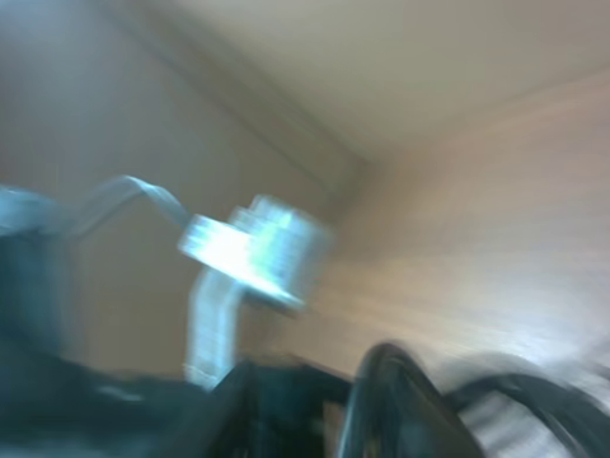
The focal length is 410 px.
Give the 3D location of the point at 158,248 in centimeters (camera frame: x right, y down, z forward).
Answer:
(-27.6, 3.7, 78.5)

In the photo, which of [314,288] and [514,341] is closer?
[514,341]

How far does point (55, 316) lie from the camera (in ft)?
0.43

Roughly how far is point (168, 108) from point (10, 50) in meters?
0.26

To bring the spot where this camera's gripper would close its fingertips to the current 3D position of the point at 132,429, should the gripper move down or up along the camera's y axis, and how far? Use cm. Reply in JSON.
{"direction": "down", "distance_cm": 3.2}

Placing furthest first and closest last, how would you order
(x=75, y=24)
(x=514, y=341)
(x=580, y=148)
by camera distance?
(x=75, y=24)
(x=580, y=148)
(x=514, y=341)

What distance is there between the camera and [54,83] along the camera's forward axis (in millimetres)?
731

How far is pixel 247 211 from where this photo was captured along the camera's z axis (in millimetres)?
853

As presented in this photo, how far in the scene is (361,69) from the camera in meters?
0.70

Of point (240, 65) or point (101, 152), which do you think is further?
point (240, 65)

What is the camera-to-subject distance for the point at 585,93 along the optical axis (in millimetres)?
500

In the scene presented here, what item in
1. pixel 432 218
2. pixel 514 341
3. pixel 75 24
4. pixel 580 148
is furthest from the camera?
pixel 75 24

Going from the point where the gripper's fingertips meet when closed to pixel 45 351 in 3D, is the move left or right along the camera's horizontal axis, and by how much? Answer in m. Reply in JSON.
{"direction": "left", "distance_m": 0.084}

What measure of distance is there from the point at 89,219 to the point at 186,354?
0.31m

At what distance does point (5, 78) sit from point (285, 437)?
866mm

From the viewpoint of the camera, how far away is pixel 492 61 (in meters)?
0.55

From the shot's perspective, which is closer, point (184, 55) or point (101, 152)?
point (101, 152)

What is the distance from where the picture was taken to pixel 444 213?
59.6cm

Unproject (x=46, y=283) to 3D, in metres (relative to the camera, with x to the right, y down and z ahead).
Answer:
(-0.079, 0.017, 0.128)

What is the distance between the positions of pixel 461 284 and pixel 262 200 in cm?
48.9

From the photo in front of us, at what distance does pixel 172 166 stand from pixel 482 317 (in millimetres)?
616

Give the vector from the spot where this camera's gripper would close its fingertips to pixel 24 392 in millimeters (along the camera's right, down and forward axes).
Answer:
(-87, 15, 31)

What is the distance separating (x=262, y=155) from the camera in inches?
34.29

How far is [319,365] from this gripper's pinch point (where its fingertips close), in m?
0.56

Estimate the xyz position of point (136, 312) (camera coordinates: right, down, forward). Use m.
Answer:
(-0.310, 0.154, 0.770)

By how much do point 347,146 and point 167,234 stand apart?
433 mm

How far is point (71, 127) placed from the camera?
2.427 feet
